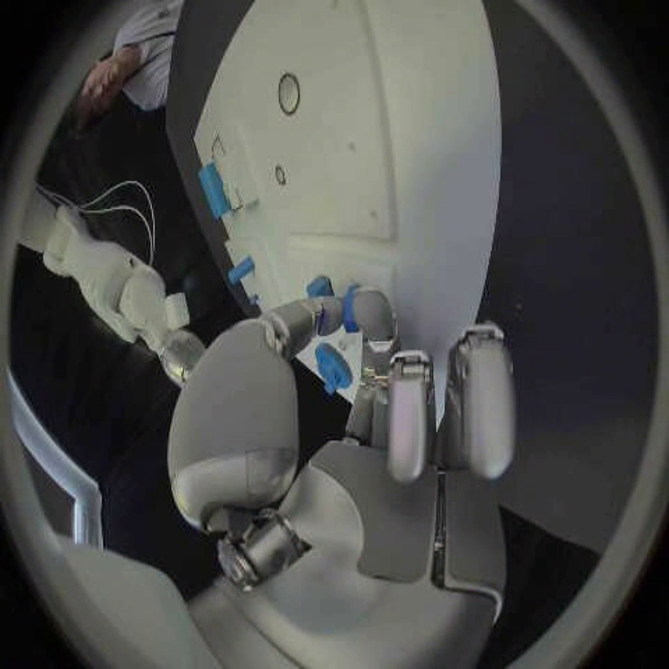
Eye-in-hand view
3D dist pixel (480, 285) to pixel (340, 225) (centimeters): 8.6
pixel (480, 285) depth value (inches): 3.1
